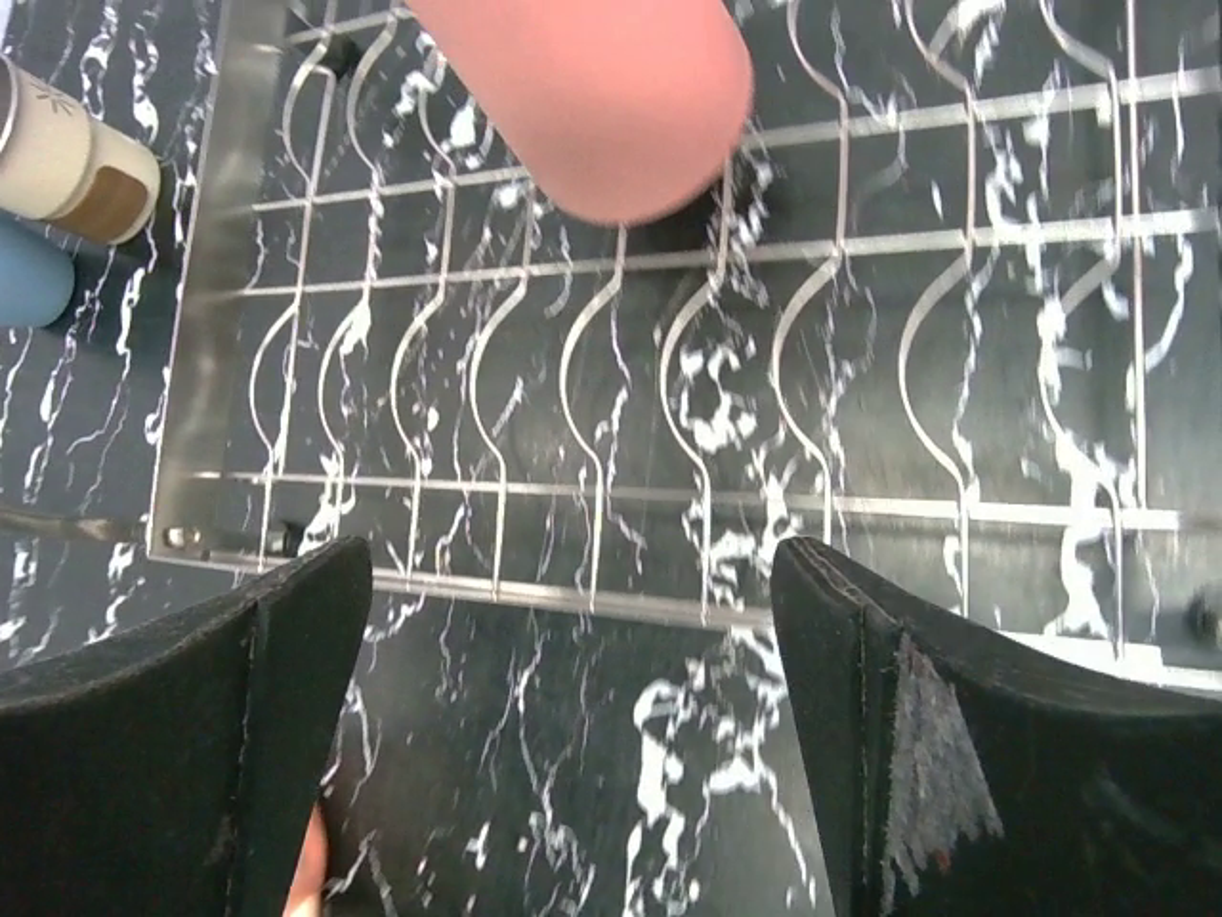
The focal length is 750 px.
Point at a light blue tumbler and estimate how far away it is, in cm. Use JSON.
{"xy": [35, 268], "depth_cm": 44.0}
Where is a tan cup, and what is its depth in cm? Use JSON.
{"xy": [79, 176], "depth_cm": 40.2}
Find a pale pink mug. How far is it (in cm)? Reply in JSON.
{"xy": [617, 100], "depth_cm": 21.2}
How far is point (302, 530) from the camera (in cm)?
36.8
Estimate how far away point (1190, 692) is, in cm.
22.6
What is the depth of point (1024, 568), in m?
0.248
